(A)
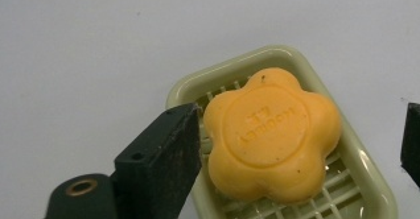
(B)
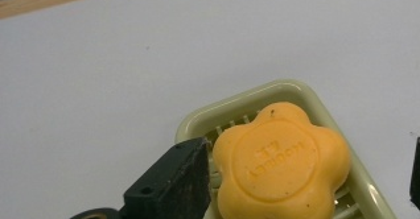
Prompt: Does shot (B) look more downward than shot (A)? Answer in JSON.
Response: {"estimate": "no"}

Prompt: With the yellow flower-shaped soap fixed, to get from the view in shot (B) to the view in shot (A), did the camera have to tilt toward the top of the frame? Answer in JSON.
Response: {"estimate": "no"}

